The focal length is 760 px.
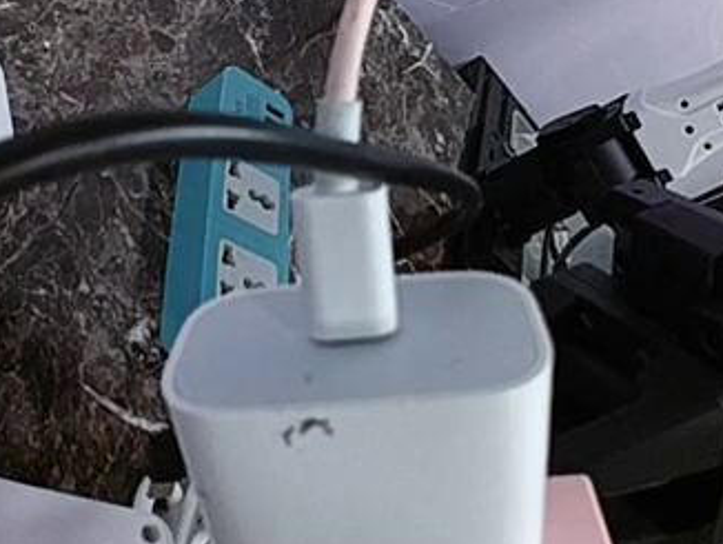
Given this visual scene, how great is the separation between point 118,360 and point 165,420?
0.032 meters

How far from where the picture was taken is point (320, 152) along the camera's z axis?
7.5 centimetres

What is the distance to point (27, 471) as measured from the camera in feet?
0.830

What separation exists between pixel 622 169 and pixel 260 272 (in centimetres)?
30.5

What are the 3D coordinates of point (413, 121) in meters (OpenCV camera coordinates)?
(0.040, -0.118, 0.589)

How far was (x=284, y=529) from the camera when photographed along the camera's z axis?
0.077 m

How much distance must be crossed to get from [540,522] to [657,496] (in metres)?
0.106

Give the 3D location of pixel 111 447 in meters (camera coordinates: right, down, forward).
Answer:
(-0.099, 0.068, 0.284)

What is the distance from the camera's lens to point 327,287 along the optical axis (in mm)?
78

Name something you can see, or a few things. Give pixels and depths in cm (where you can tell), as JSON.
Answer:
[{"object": "white plug", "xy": [364, 442], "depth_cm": 7.3}, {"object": "teal power strip", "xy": [233, 207], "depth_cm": 34.4}, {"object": "black cable", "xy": [32, 174]}]

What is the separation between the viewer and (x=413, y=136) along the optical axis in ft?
1.898

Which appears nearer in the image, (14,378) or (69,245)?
(14,378)

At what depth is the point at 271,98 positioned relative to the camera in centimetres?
40.4

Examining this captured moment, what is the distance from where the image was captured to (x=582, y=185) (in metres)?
0.547

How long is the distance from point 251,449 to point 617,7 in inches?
28.69

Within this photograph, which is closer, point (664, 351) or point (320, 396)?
point (320, 396)

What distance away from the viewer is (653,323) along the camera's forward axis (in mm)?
173

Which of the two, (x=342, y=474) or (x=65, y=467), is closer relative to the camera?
(x=342, y=474)
